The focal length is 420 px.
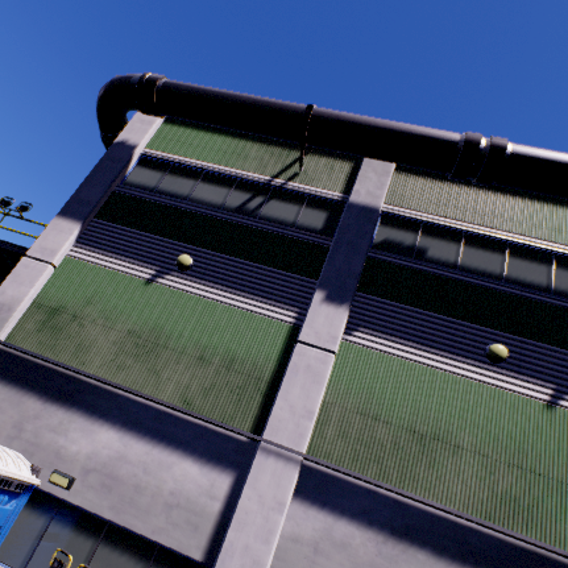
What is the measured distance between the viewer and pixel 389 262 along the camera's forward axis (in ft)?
38.4

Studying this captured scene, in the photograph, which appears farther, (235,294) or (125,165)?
(125,165)

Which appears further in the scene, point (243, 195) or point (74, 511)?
point (243, 195)

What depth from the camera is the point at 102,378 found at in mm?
9333

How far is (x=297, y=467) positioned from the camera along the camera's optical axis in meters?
8.44

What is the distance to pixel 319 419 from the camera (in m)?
9.23

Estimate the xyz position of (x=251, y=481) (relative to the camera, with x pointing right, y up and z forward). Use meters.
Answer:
(-0.68, -4.04, 8.24)

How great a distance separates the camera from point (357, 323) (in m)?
10.6

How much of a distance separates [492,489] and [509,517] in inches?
21.3

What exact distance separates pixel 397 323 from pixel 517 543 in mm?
5020

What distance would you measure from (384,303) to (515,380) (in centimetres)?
337

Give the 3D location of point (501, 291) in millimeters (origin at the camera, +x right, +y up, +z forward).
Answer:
(5473, -254, 11249)

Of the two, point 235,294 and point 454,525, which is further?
point 235,294

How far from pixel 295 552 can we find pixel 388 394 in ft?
12.7

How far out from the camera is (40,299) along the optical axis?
10.8 m

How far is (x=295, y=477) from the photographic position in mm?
8334

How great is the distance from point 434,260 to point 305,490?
7.01 metres

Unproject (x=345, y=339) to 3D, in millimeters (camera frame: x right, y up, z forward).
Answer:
(1478, -1382, 10372)

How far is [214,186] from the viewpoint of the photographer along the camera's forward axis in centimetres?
1344

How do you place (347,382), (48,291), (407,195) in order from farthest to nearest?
(407,195), (48,291), (347,382)

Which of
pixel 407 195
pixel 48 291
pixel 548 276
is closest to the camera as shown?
pixel 48 291

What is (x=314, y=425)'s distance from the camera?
360 inches

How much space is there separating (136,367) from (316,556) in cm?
569
